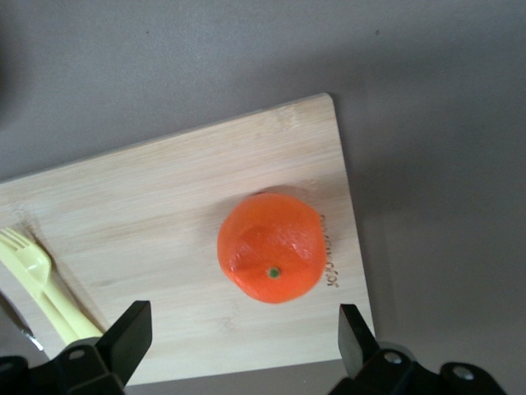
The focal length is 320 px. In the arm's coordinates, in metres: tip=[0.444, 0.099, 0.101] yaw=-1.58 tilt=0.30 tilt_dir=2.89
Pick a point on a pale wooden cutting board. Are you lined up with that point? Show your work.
Pale wooden cutting board: pixel (126, 220)
Spot straight below the gripper: (253, 275)
Gap right in the picture ~ -0.108 m
Gap up in the picture ~ 0.012 m
Picture right, in the arm's axes = (cos(yaw), sin(yaw)) = (cos(-1.58), sin(-1.58)) = (-0.009, -1.000)
Picture up, in the arm's axes = (-sin(yaw), cos(yaw)) = (1.000, -0.009)
Move = gap right * picture right + gap up * picture up = -0.108 * (-0.009, -1.000) + 0.012 * (1.000, -0.009) = (0.013, 0.108) m
Target = tip + move = (0.444, 0.099) + (0.013, 0.108) = (0.457, 0.207) m
Distance to move = sqrt(0.013**2 + 0.108**2) = 0.109 m
Lined up (within 0.02 m)? 0.109 >= 0.02, so no
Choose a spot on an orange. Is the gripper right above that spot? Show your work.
Orange: pixel (271, 242)
Spot straight below the gripper: (253, 275)
Gap right in the picture ~ 0.012 m
Gap up in the picture ~ 0.024 m
Picture right, in the arm's axes = (cos(yaw), sin(yaw)) = (cos(-1.58), sin(-1.58)) = (-0.009, -1.000)
Picture up, in the arm's axes = (-sin(yaw), cos(yaw)) = (1.000, -0.009)
Move = gap right * picture right + gap up * picture up = 0.012 * (-0.009, -1.000) + 0.024 * (1.000, -0.009) = (0.024, -0.012) m
Target = tip + move = (0.444, 0.099) + (0.024, -0.012) = (0.468, 0.087) m
Distance to move = sqrt(0.024**2 + (-0.012)**2) = 0.027 m
Lined up (within 0.02 m)? 0.027 >= 0.02, so no
